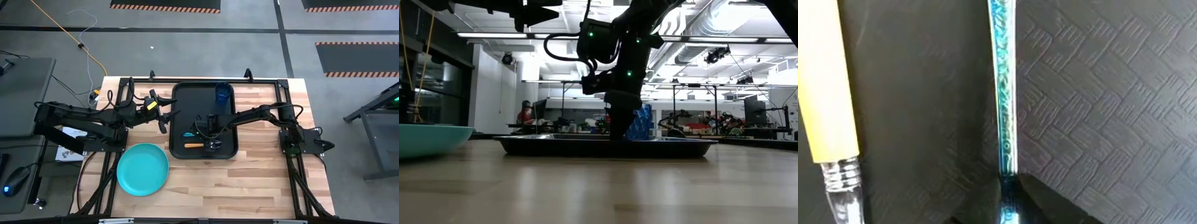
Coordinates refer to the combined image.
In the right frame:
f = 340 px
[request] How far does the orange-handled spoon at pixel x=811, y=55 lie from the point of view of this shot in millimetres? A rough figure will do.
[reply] 93 mm.
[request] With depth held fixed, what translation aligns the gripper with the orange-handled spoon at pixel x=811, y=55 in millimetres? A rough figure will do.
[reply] Left 57 mm, up 42 mm.
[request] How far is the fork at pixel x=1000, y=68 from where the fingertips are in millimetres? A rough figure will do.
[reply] 38 mm.
